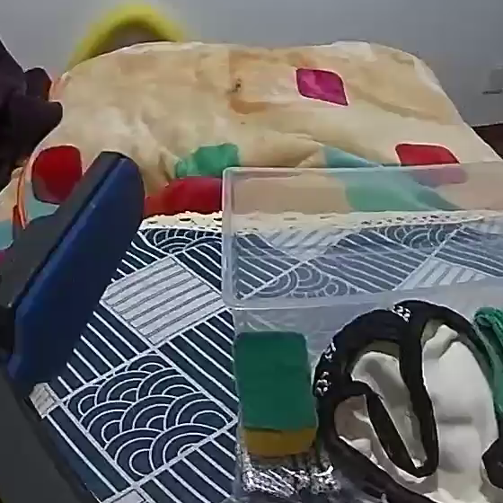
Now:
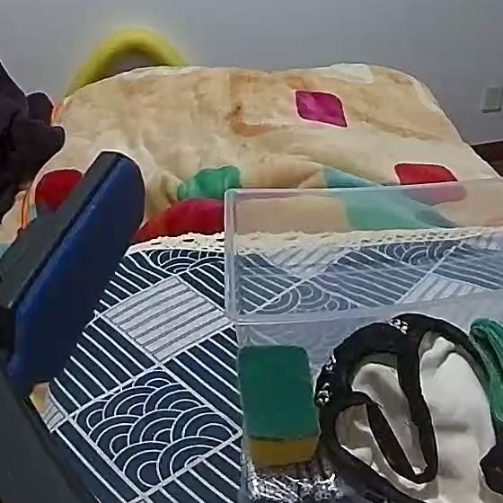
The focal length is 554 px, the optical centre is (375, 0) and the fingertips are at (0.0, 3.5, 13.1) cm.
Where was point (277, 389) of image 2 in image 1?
[274, 377]
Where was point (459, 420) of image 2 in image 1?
[461, 412]
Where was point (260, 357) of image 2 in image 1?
[257, 344]
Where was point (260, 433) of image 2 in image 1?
[257, 423]
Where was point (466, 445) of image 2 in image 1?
[468, 437]
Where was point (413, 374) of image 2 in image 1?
[415, 363]
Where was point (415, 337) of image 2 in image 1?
[417, 325]
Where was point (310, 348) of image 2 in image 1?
[308, 334]
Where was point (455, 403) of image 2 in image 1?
[458, 394]
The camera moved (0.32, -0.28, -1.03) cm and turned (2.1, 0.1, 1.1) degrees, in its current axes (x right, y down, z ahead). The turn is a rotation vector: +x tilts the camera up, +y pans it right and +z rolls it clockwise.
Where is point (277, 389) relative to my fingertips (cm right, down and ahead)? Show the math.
Match in image 1: (274, 377)
Lens distortion: too large to triangulate
Depth: about 21.0 cm
Right of the camera: about -4.6 cm
Down from the camera: about 18.2 cm
From the fingertips = (right, down, depth) - fingertips = (-4.6, 18.2, 21.0) - (0.0, 3.5, 13.1) = (-4.6, 14.7, 7.9) cm
Would the fingertips close on that exact spot? no
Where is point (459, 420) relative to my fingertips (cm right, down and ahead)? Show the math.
Match in image 1: (461, 412)
Lens distortion: too large to triangulate
Depth: about 20.7 cm
Right of the camera: about 4.0 cm
Down from the camera: about 20.2 cm
From the fingertips = (right, down, depth) - fingertips = (4.0, 20.2, 20.7) - (0.0, 3.5, 13.1) = (4.0, 16.7, 7.6) cm
Would the fingertips close on that exact spot? no
